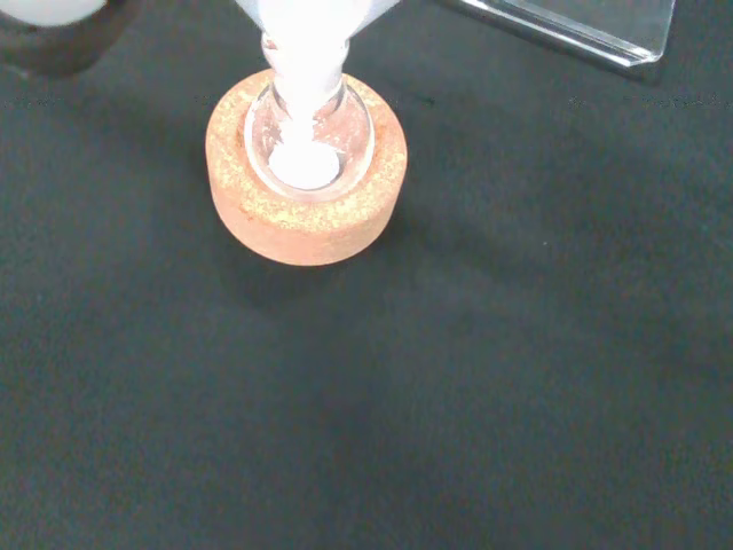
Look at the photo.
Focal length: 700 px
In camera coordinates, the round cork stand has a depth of 26 cm.
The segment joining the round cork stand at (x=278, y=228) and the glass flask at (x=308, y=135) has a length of 4 cm.
